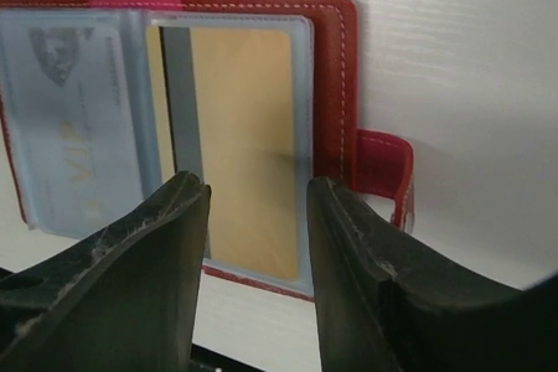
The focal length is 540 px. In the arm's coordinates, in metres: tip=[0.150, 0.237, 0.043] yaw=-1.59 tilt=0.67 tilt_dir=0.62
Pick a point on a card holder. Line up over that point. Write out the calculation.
Card holder: at (361, 156)
Spot straight below the gripper: (294, 147)
Gap right in the image ~ 0.021 m
Gap up in the image ~ -0.002 m
Image right, in the arm's axes = (cos(yaw), sin(yaw)) = (cos(-1.59), sin(-1.59)) = (-0.019, -1.000)
Image up, in the arm's axes = (-sin(yaw), cos(yaw)) = (1.000, -0.019)
Move = gap right * image right + gap up * image up = 0.021 * (-0.019, -1.000) + (-0.002) * (1.000, -0.019) = (-0.002, -0.021) m
New position = tip + move = (0.150, 0.237) + (-0.002, -0.021) = (0.148, 0.216) m
Distance to move = sqrt((-0.002)**2 + (-0.021)**2) = 0.021 m
Already lined up (within 0.02 m)? 0.021 >= 0.02, so no
